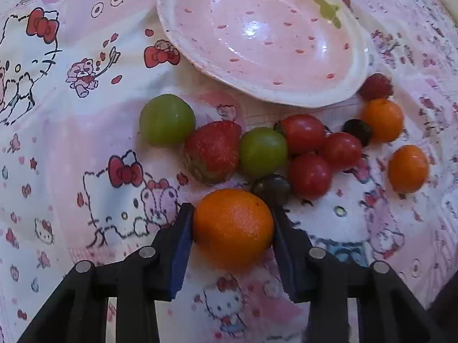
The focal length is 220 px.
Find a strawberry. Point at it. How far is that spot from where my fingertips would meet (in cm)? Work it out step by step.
Where the fingertips would meet: pixel (230, 212), depth ≈ 13.1 cm
Strawberry: pixel (211, 150), depth ≈ 11.8 cm
Ahead = object depth - fingertip depth = 11.8 - 13.1 = -1.3 cm
Right of the fingertips ≈ -1.1 cm
Down from the fingertips ≈ -3.7 cm
Straight-line distance = √(ahead² + right² + down²) = √((-1.3)² + (-1.1)² + (-3.7)²) = 4.1 cm
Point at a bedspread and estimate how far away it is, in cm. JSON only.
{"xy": [61, 55], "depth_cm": 13.4}
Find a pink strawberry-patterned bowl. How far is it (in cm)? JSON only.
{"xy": [254, 22], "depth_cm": 18.1}
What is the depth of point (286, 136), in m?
0.142
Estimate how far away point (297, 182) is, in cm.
13.5
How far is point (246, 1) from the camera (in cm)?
18.6
